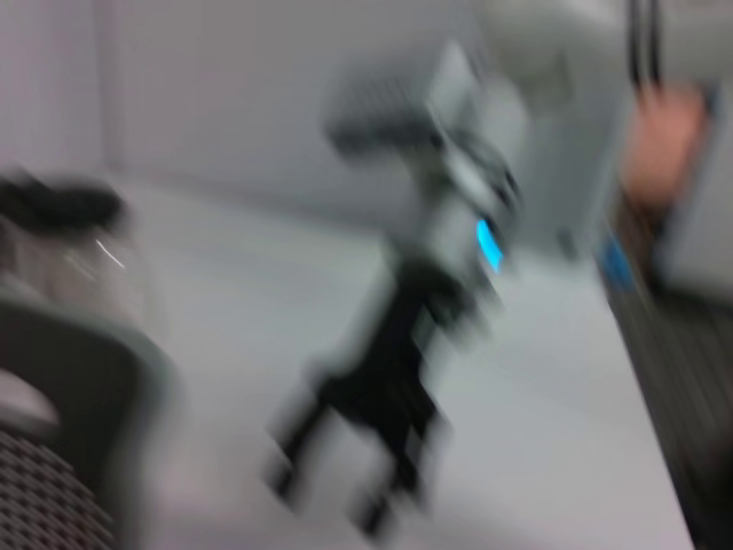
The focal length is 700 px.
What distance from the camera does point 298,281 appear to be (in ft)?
2.128

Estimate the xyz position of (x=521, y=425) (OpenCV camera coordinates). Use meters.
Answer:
(0.126, 0.114, 0.544)

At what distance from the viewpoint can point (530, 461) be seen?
20.26 inches

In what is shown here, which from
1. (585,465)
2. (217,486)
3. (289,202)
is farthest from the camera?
(289,202)

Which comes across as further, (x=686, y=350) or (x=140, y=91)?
(x=686, y=350)

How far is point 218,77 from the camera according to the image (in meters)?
0.738

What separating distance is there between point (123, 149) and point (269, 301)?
0.303 metres

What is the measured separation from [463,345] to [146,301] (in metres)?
0.274

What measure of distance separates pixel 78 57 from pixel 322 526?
1.779 feet

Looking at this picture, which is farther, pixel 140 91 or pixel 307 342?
pixel 140 91

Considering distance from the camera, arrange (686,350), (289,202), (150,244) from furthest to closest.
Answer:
1. (686,350)
2. (289,202)
3. (150,244)

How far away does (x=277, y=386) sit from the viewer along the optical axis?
1.734ft

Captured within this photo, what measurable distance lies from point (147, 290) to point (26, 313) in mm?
323

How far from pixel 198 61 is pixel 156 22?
5.4 centimetres

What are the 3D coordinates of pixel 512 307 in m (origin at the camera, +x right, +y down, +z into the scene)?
(0.149, 0.028, 0.679)

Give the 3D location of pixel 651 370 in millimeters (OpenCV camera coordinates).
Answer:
(766, 240, 1847)

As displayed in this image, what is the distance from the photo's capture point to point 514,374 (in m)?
0.595

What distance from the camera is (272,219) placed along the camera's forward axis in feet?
2.409

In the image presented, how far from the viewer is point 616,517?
48.7 centimetres

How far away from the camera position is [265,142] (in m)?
0.776

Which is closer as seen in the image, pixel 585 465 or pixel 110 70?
pixel 585 465

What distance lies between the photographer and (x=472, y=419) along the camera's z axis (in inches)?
21.22

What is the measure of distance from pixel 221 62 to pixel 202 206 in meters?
0.151
